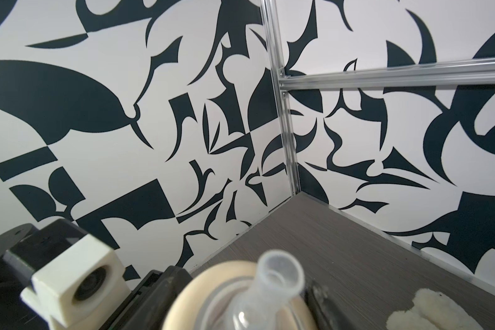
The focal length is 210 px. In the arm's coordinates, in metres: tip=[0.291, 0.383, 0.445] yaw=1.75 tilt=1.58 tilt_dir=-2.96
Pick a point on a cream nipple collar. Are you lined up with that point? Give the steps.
Cream nipple collar: at (179, 316)
Going straight down, the gripper lands at: (248, 290)
Gap right in the picture ≈ -0.021 m
Gap up in the picture ≈ -0.016 m
Picture right, in the arm's axes = (cos(yaw), sin(yaw)) = (cos(1.75), sin(1.75)) = (-0.178, 0.984)
Picture up, in the arm's axes = (-sin(yaw), cos(yaw)) = (-0.984, -0.178)
Move = gap right · picture right + gap up · picture up = -0.021 · (-0.178, 0.984) + (-0.016) · (-0.984, -0.178) = (0.019, -0.018) m
Goal = tip + move = (0.291, 0.383) + (0.019, -0.018) = (0.310, 0.365) m
Length of the move = √(0.019² + (-0.018)²) = 0.026 m
Lined up (within 0.02 m)? 0.026 ≥ 0.02, so no
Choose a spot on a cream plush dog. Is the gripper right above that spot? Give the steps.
Cream plush dog: at (445, 322)
Going straight down, the gripper lands at: (248, 290)
Gap right in the picture ≈ 0.222 m
Gap up in the picture ≈ 0.128 m, ignoring height (the point only appears below the landing spot because of the viewpoint)
Picture right, in the arm's axes = (cos(yaw), sin(yaw)) = (cos(1.75), sin(1.75)) = (-0.178, 0.984)
Picture up, in the arm's axes = (-sin(yaw), cos(yaw)) = (-0.984, -0.178)
Move = gap right · picture right + gap up · picture up = 0.222 · (-0.178, 0.984) + 0.128 · (-0.984, -0.178) = (-0.165, 0.196) m
Goal = tip + move = (0.291, 0.383) + (-0.165, 0.196) = (0.126, 0.579) m
Length of the move = √((-0.165)² + 0.196²) = 0.256 m
Lined up (within 0.02 m)? 0.256 ≥ 0.02, so no
